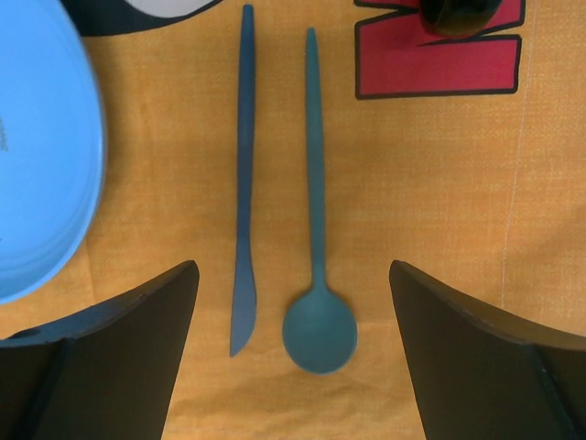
If the arm carries something sideways from the knife at pixel (243, 184) to the cup at pixel (461, 14), which direction does it move across the picture, right or left? Answer: right
To tap the cup at pixel (461, 14) on the edge farthest from the gripper, which edge should the gripper aim for, right or left as seen by the camera? Answer: right
Discarding the one that sits higher in the picture, which of the cup at pixel (461, 14) or the knife at pixel (243, 184) is kept? Answer: the knife
Moving the knife at pixel (243, 184) and the cup at pixel (461, 14) only sideways so that one eclipses the other as seen from the camera, which gets eclipsed, the knife at pixel (243, 184) or the cup at pixel (461, 14)? Answer: the knife
Would it be accurate to say the knife at pixel (243, 184) is farther from the camera than the cup at pixel (461, 14)? Answer: yes
